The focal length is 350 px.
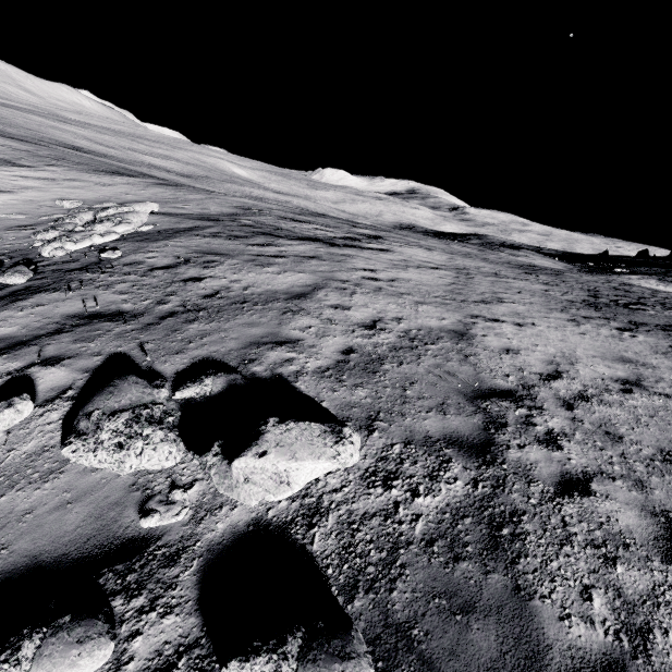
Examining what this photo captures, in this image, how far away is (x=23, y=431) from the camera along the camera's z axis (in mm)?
4883

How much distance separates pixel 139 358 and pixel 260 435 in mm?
3324

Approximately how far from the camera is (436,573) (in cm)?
343

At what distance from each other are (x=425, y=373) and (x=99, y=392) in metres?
5.36

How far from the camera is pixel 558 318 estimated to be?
38.5ft

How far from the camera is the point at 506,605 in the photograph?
3.16m

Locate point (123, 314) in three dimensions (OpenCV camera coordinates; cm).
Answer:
(-480, -50, 784)

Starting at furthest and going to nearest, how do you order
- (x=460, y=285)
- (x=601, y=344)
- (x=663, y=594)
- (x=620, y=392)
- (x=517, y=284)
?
(x=517, y=284), (x=460, y=285), (x=601, y=344), (x=620, y=392), (x=663, y=594)

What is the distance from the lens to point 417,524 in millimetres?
3877

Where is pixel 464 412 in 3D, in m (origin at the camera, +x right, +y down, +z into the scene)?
(2.05, 1.21, 5.58)

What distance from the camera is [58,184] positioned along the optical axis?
62.8ft

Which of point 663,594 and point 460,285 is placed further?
point 460,285

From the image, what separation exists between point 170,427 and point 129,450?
1.78 ft

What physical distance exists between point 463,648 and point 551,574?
118 centimetres

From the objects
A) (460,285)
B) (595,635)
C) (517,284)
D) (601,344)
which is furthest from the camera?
(517,284)

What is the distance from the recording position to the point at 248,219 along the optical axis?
55.6 ft

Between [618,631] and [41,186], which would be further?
[41,186]

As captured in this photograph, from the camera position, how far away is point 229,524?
376cm

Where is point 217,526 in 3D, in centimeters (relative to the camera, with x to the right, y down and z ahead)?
(-127, 203, 374)

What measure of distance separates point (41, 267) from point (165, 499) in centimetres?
972

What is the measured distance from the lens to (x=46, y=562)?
11.3 ft

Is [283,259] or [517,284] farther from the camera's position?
[517,284]

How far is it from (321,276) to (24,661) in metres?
9.18
